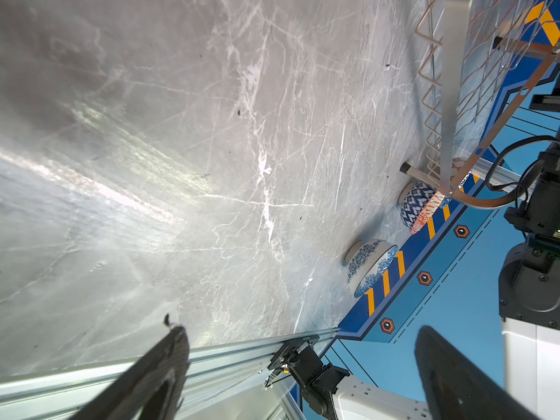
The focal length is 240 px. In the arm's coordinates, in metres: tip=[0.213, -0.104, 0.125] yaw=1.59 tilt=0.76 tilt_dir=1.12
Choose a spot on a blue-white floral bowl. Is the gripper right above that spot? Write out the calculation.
Blue-white floral bowl: at (369, 257)
Where the gripper would land: (186, 186)
Offset right in the picture ≈ 0.215 m
Offset up in the picture ≈ -0.236 m
Picture right, in the arm's axes = (cos(yaw), sin(yaw)) = (cos(1.59), sin(1.59)) = (-0.019, 1.000)
Picture up, in the arm's axes = (-sin(yaw), cos(yaw)) = (-1.000, -0.019)
Move = offset right × picture right + offset up × picture up = 0.215 × (-0.019, 1.000) + (-0.236) × (-1.000, -0.019) = (0.232, 0.219) m
Goal = tip + move = (0.213, -0.104) + (0.232, 0.219) = (0.445, 0.115) m
Distance to move = √(0.232² + 0.219²) = 0.319 m
Lined up (within 0.02 m)? 0.319 ≥ 0.02, so no
